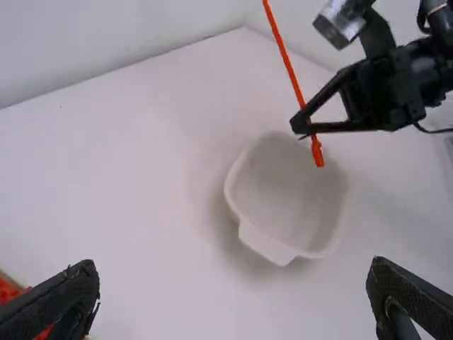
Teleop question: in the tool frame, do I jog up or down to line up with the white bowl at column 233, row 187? It's down.
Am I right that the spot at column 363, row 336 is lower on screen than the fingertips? Yes.
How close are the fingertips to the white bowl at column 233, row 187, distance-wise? About 0.237 m straight-line.
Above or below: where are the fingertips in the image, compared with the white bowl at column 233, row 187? In the image, the fingertips are below the white bowl at column 233, row 187.
